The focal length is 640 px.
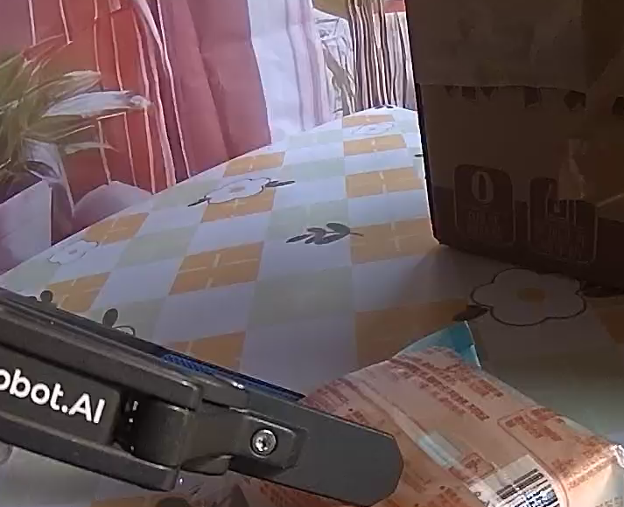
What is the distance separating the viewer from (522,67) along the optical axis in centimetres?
27.9

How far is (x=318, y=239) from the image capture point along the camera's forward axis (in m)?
0.41

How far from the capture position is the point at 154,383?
0.10 metres

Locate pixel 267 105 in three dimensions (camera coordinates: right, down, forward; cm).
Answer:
(-5.2, -16.3, 70.8)

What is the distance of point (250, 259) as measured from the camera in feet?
1.33

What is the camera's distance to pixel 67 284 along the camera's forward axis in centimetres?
44.2

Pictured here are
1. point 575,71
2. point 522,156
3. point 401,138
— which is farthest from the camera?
point 401,138

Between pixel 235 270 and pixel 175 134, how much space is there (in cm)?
29.0

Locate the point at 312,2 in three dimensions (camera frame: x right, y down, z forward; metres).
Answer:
(-0.009, -0.290, 0.717)

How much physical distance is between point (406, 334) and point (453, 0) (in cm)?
16.0

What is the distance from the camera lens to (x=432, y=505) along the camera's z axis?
0.416ft

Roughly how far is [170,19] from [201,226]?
0.814 ft

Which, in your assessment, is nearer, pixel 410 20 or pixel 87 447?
pixel 87 447

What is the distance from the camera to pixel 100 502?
23.2 centimetres

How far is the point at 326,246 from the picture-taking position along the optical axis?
1.313ft

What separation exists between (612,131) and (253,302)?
20.1cm

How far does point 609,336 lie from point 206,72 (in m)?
0.51

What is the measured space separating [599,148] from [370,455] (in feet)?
0.63

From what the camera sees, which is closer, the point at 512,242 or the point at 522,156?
the point at 522,156

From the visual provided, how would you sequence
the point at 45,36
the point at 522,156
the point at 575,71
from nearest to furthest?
the point at 575,71 → the point at 522,156 → the point at 45,36

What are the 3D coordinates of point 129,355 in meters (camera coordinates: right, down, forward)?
(-0.030, 0.016, 0.104)

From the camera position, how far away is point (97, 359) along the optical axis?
0.326 feet

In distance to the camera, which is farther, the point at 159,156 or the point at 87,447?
the point at 159,156
